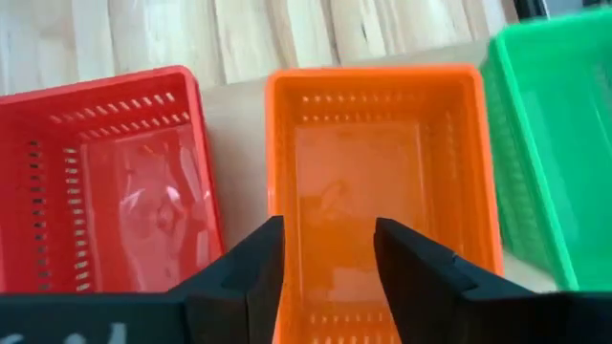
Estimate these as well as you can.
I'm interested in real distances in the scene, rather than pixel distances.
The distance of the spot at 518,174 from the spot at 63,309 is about 21.4 centimeters.
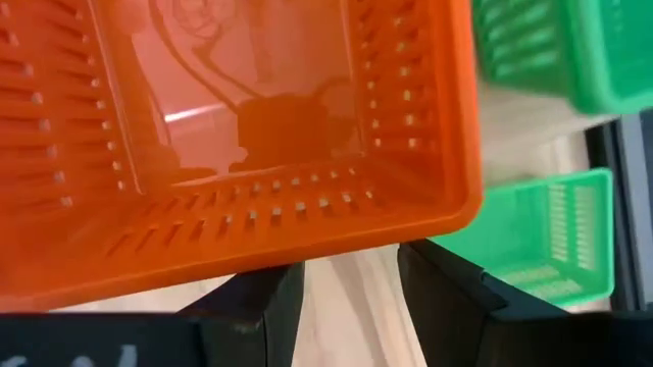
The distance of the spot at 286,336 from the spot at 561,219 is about 33.1 centimeters.
